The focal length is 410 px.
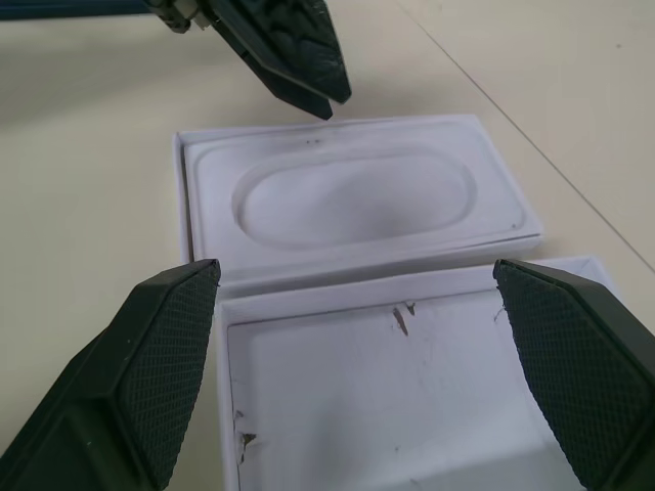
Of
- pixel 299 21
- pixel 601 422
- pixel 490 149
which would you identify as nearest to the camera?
pixel 601 422

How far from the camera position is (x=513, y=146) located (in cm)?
25.6

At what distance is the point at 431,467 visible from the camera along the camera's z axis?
0.154 meters

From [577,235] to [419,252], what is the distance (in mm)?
97

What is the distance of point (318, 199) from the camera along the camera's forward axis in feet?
0.698

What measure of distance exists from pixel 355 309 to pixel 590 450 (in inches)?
4.70

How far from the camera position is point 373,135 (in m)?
0.243

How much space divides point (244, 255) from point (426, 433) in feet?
0.358

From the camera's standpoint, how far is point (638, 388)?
0.190ft

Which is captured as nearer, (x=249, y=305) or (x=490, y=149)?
(x=249, y=305)

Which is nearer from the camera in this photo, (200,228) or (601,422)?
(601,422)

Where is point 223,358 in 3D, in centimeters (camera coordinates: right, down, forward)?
(-4.0, 4.6, 16.5)

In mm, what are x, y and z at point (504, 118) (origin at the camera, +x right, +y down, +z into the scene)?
(123, -86, 271)

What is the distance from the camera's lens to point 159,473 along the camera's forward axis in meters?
0.065

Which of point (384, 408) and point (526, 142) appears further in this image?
point (526, 142)

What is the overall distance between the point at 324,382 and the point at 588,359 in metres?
0.113

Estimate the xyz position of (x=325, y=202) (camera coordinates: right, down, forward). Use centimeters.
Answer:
(0.2, -2.3, 21.3)

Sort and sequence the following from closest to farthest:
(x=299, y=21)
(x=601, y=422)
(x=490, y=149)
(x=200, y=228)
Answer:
(x=601, y=422), (x=299, y=21), (x=200, y=228), (x=490, y=149)

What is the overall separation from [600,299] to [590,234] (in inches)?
7.26

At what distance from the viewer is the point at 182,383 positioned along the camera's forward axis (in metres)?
0.075

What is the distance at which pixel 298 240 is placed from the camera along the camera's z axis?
0.646 ft

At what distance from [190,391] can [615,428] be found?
0.073 metres

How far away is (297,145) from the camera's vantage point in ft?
0.754
